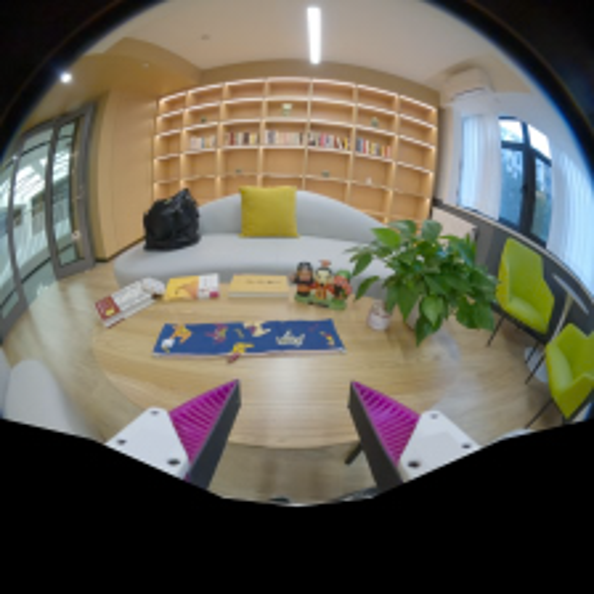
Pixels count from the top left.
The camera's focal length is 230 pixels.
Is pixel <261, 115> or is the yellow cushion at <269, 210> the farther one from the camera? -> pixel <261, 115>
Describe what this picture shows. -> A wide-angle view of a lounge, with an open gripper in front of a wooden table holding books, a patterned blue item, small figures and a leafy plant, and a pale sofa and lit bookshelves behind it.
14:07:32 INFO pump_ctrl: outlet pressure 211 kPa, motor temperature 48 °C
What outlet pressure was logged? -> 211 kPa
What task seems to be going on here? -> The open gripper is facing the things on the table, but it isn't clear what it's about to do.
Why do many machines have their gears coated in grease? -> Grease reduces friction and wear between the gear teeth and helps keep rust away.
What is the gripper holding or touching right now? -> Nothing, it's empty.
